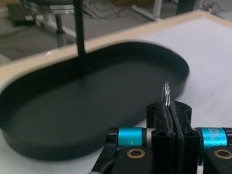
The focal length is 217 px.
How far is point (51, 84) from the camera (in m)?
0.321
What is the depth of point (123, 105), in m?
0.317
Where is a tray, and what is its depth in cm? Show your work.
Location: (60, 109)
Opposite edges: (2, 131), (188, 69)
Size in the image = sqrt((188 - 2)^2 + (131 - 69)^2) = 196 px
Actual size: about 28.4 cm
Distance from the camera = focal length * actual size / size in the image = 217 * 28.4 / 196 = 31.4 cm
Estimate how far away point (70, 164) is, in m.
0.236
